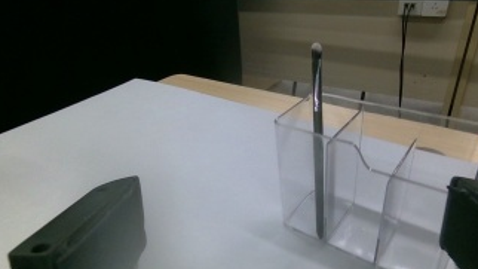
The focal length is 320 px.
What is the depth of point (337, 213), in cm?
23.3
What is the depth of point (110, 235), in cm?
6.8
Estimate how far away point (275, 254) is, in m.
0.26
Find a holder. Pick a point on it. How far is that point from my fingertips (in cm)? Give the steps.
Where the fingertips would meet: pixel (289, 185), depth ≈ 11.2 cm
Holder: pixel (398, 149), depth ≈ 23.2 cm
Forward = object depth - fingertip depth = 23.2 - 11.2 = 12.0 cm
Right of the fingertips ≈ 8.8 cm
Down from the fingertips ≈ -1.9 cm
Distance = sqrt(forward^2 + right^2 + down^2) = sqrt(12.0^2 + 8.8^2 + (-1.9)^2) = 15.0 cm
